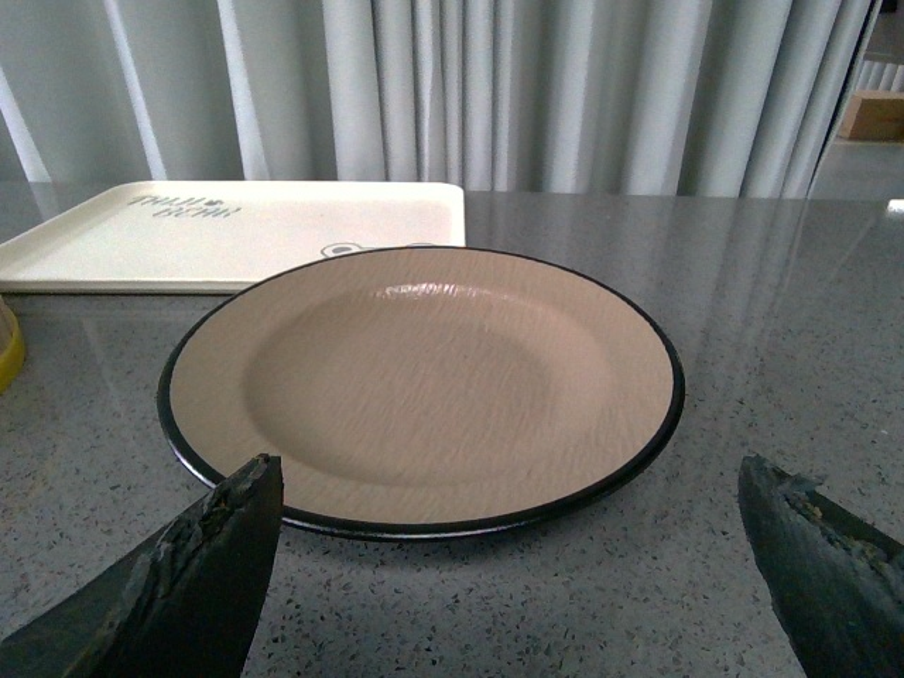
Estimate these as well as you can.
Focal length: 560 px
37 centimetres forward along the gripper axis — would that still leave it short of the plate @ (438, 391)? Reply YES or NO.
NO.

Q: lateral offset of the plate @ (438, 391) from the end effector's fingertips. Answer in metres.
Probably 0.015 metres to the left.

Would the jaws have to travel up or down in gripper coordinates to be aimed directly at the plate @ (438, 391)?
It's down.

